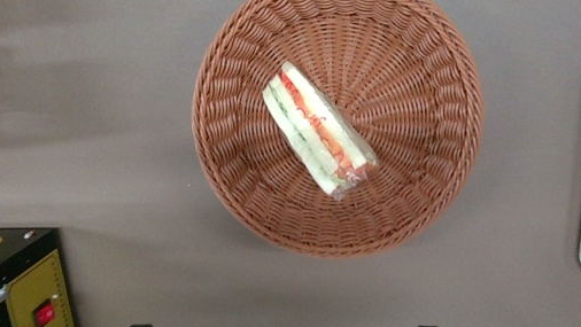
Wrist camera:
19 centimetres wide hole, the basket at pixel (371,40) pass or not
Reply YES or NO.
NO
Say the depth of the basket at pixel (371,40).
It's about 0.461 metres away.
